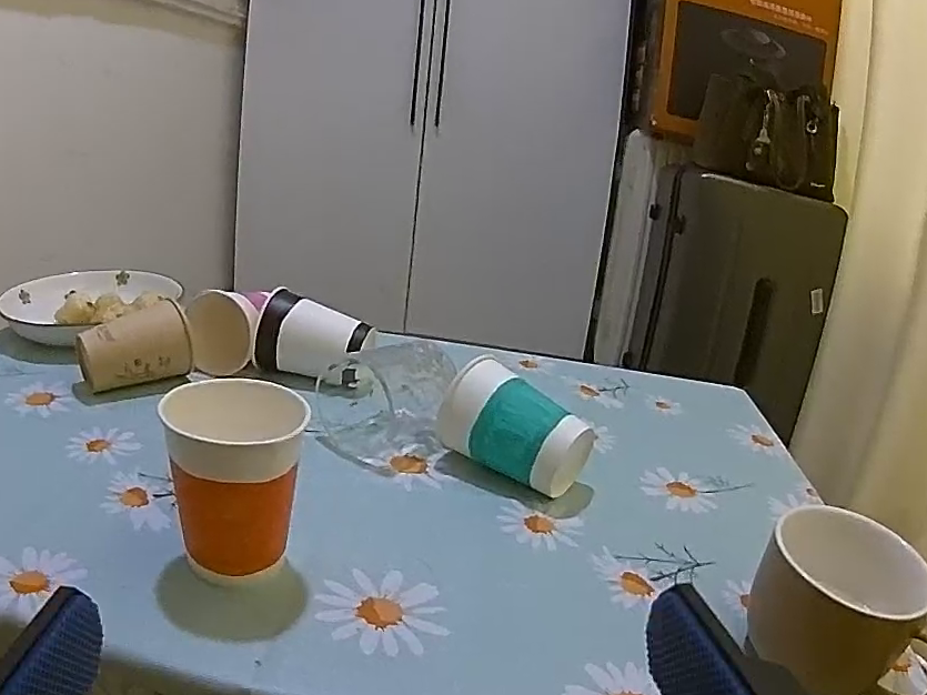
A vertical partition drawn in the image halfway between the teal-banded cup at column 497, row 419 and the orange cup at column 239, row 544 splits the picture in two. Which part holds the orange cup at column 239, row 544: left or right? Left
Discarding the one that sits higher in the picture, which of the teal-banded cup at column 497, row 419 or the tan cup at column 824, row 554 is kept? The tan cup
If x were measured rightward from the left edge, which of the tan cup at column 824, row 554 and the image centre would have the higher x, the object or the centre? The object
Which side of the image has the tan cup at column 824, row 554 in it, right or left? Right
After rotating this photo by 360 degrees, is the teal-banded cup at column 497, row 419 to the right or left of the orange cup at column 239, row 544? Right
